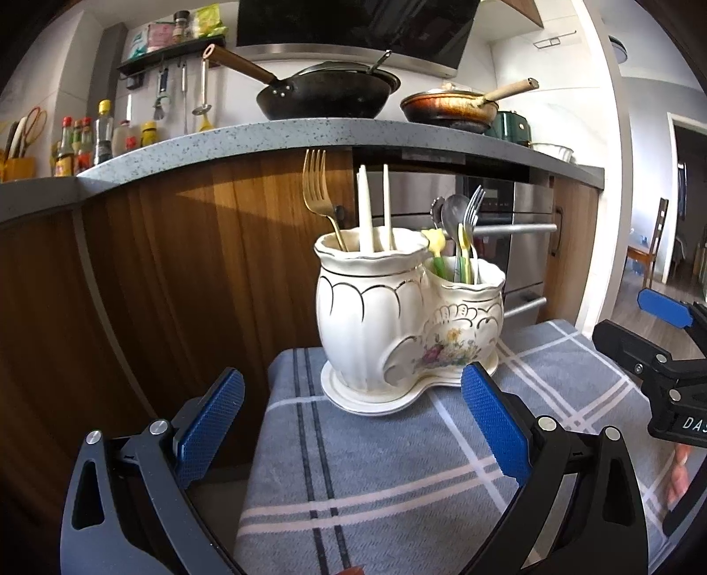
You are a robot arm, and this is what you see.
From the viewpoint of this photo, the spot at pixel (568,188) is 23.6 in away.
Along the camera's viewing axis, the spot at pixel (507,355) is 11.5 in out.
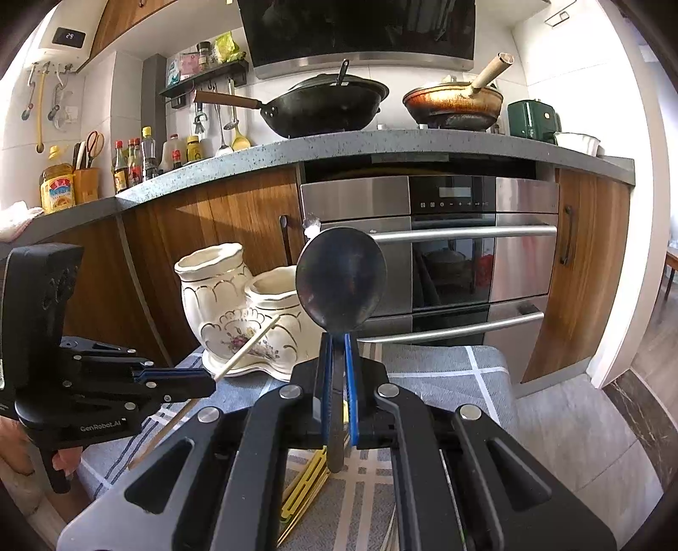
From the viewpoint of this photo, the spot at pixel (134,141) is 26.0 in away.
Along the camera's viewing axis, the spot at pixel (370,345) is 13.1 in out.
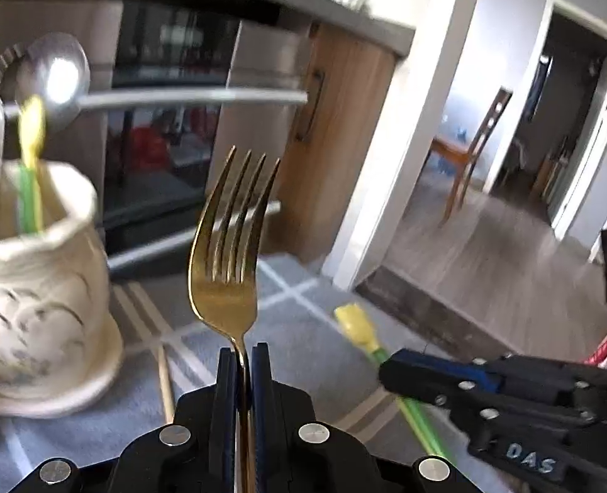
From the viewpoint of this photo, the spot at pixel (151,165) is 19.1 in away.
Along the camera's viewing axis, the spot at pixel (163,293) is 11.0 in out.
